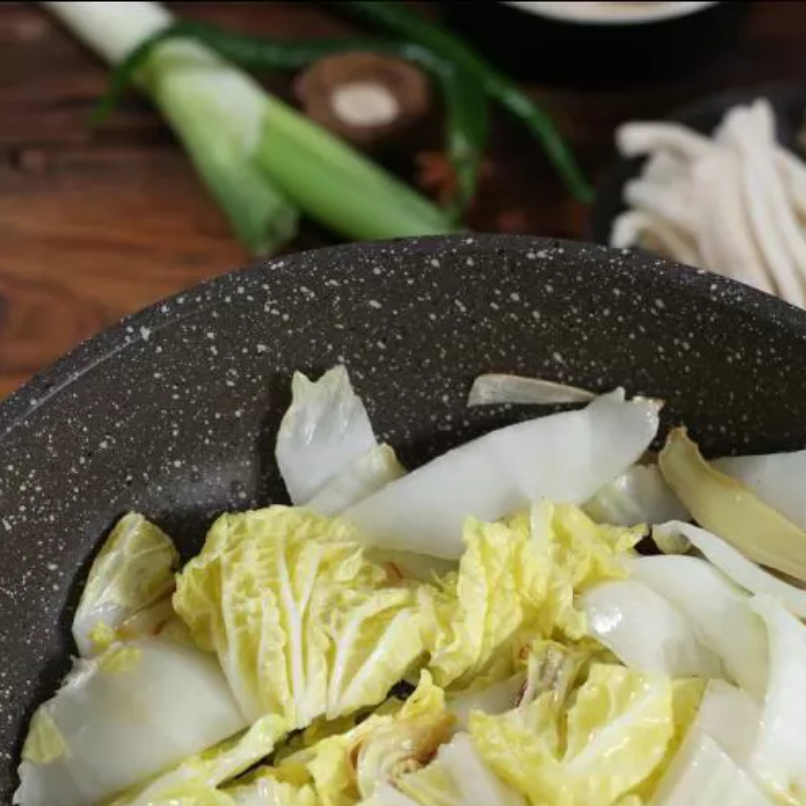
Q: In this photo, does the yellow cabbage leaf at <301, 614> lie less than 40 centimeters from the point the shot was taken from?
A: no
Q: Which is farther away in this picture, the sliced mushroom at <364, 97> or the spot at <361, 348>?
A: the sliced mushroom at <364, 97>
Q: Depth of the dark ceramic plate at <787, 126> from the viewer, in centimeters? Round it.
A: approx. 76 centimeters
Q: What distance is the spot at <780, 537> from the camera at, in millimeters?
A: approx. 561 millimeters
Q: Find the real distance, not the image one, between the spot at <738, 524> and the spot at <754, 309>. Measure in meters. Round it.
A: approx. 0.06 meters
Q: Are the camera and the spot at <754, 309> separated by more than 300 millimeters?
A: yes
